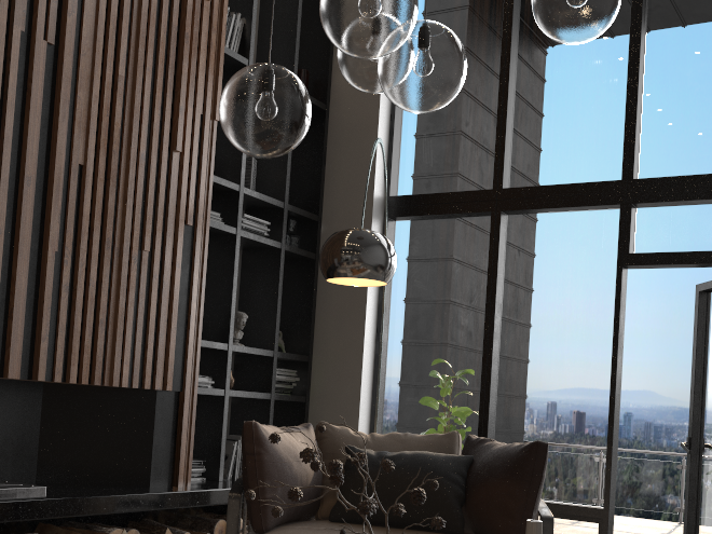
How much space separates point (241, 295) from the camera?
6.62 meters

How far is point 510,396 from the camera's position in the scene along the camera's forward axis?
6.30 m

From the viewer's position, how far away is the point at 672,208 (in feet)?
19.7

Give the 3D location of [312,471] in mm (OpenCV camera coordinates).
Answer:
(-212, 996, 4516)

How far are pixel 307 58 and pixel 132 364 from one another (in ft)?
10.3

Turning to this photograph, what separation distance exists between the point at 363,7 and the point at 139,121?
310cm

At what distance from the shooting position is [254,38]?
6.29 metres

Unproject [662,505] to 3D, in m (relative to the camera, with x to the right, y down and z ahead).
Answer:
(3.29, 2.56, 10.06)

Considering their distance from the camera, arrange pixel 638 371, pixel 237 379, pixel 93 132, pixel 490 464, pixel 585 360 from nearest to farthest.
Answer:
pixel 490 464
pixel 93 132
pixel 585 360
pixel 237 379
pixel 638 371

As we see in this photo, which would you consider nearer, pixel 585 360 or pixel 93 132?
pixel 93 132

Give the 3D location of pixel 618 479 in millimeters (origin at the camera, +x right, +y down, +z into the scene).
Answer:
(2889, 2340, 10336)

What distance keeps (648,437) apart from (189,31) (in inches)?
777

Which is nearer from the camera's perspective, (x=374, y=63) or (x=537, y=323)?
(x=374, y=63)

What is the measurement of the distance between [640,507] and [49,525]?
7.40m

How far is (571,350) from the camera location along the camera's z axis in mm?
6154

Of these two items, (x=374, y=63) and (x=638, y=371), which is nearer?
(x=374, y=63)

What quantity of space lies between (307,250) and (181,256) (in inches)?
67.6

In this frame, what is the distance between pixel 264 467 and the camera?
418 cm

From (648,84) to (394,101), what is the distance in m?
4.07

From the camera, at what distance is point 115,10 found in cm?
496

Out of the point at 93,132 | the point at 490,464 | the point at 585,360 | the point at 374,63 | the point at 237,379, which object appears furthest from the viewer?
the point at 237,379

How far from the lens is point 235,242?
19.9 feet

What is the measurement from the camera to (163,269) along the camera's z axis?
17.1ft
